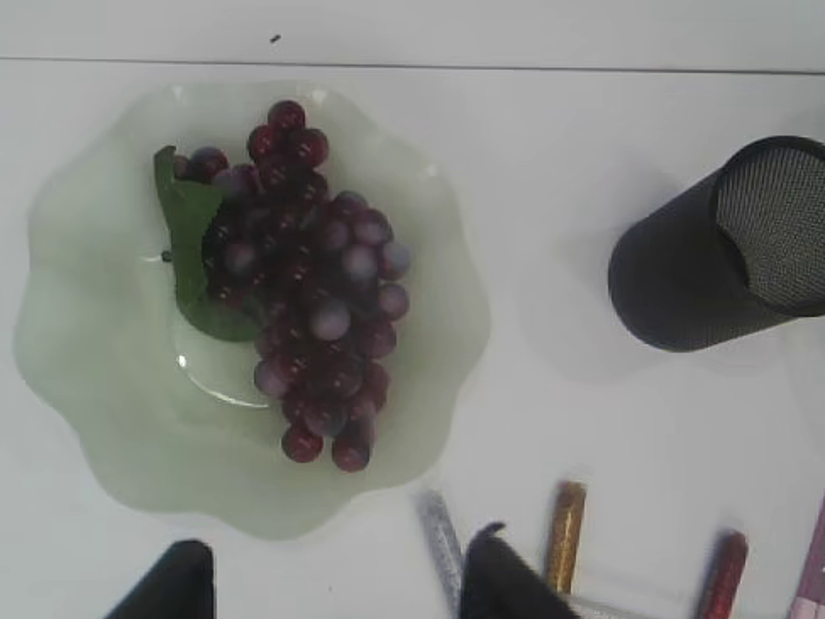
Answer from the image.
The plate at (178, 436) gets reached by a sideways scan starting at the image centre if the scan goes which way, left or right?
left
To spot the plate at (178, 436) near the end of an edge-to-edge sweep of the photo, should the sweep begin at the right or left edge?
right
